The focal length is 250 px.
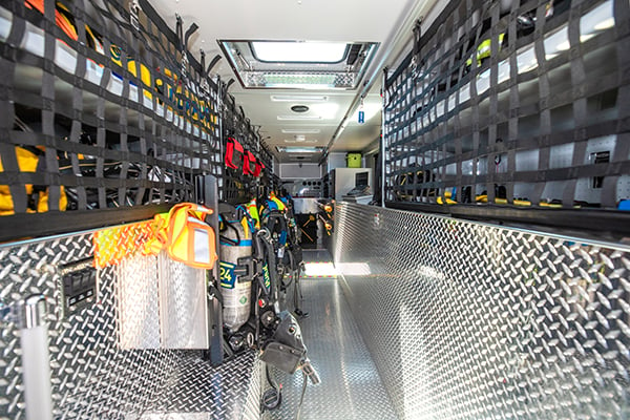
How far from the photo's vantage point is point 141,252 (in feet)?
4.47

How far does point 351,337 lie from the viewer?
8.66ft

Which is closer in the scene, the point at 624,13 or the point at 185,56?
the point at 624,13

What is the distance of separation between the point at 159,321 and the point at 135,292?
30 centimetres

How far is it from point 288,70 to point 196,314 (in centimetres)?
257

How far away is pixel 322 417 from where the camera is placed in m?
1.73

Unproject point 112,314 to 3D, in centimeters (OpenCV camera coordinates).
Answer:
(-94, 49, 117)

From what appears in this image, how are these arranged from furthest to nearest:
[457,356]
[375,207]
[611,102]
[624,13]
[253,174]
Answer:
[253,174], [375,207], [611,102], [457,356], [624,13]

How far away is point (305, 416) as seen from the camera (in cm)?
174

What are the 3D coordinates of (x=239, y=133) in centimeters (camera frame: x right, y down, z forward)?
(-107, -109, 357)

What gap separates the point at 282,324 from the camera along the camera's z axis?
1.76m

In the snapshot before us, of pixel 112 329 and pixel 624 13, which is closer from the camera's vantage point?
pixel 624 13

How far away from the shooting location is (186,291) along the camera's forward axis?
5.22 feet

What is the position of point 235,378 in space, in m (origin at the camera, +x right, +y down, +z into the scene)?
(-0.52, 1.10, 1.63)

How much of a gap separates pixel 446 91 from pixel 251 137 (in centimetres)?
393

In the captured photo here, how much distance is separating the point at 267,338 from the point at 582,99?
2.13 meters

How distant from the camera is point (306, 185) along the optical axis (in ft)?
37.9

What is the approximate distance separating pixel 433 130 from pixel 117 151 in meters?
1.65

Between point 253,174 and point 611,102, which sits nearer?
point 611,102

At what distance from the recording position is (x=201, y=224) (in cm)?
141

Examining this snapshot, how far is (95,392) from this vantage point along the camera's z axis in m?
1.05

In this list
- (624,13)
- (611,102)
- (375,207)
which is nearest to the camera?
(624,13)

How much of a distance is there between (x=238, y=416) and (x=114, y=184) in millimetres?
1313
